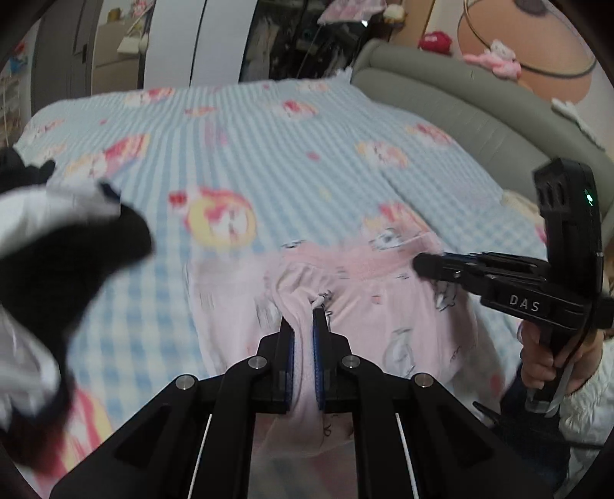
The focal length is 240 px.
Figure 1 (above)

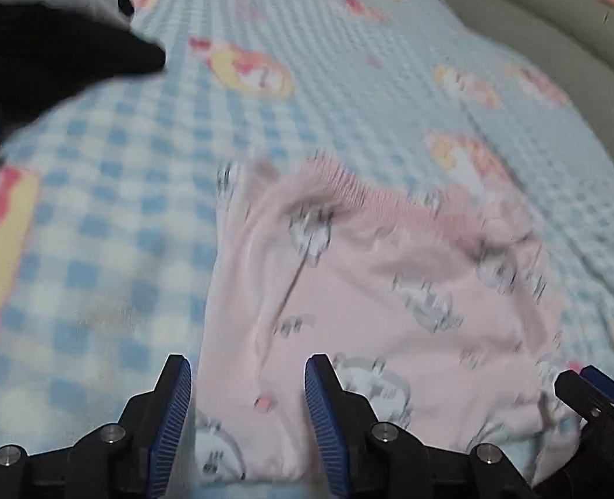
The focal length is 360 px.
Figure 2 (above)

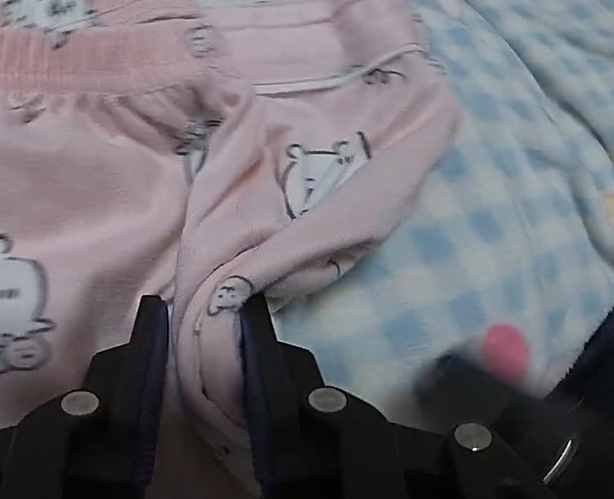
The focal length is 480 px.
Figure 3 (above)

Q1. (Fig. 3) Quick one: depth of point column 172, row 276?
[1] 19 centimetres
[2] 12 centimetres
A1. 2

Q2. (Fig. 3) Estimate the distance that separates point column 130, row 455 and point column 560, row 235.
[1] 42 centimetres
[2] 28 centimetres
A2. 2

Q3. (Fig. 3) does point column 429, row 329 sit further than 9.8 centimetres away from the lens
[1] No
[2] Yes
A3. 2

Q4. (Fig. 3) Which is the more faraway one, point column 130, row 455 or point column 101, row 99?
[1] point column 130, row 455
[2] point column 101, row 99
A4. 2

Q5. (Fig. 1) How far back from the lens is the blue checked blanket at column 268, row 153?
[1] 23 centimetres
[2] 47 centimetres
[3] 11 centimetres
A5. 2

